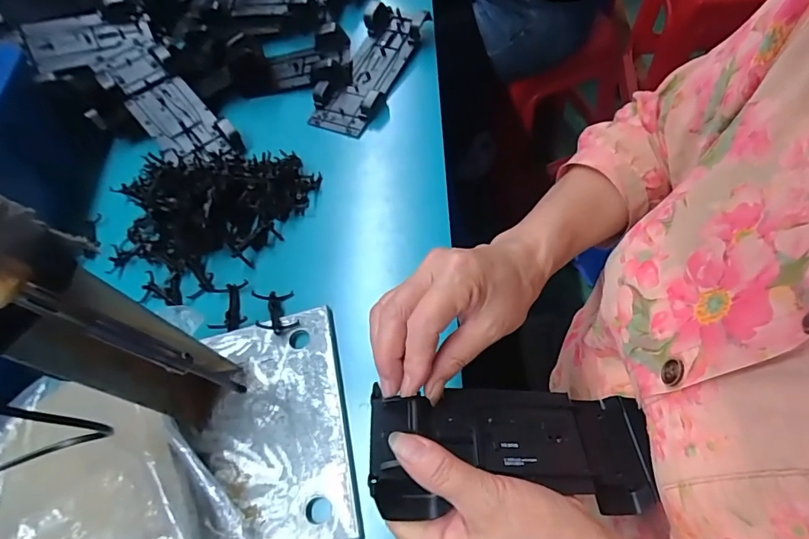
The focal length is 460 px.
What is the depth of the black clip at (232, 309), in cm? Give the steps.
Opposite edges: (229, 283), (229, 332)
True size ≈ 4.5 cm
Apparent size = 332 − 283 = 49 px
Depth = focal length × true size ÷ apparent size = 460 × 4.5 ÷ 49 = 42.2 cm
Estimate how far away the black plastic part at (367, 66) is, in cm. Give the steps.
Opposite edges: (400, 10), (327, 130)
True size ≈ 16.7 cm
Apparent size = √((400 − 327)² + (130 − 10)²) = 140 px
Depth = focal length × true size ÷ apparent size = 460 × 16.7 ÷ 140 = 54.9 cm
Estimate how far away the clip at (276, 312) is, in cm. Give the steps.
Opposite edges: (275, 291), (275, 333)
True size ≈ 3.8 cm
Apparent size = 333 − 291 = 42 px
Depth = focal length × true size ÷ apparent size = 460 × 3.8 ÷ 42 = 41.6 cm
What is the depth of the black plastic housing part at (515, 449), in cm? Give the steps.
Opposite edges: (370, 454), (650, 454)
True size ≈ 17.0 cm
Apparent size = 650 − 370 = 280 px
Depth = focal length × true size ÷ apparent size = 460 × 17.0 ÷ 280 = 27.9 cm
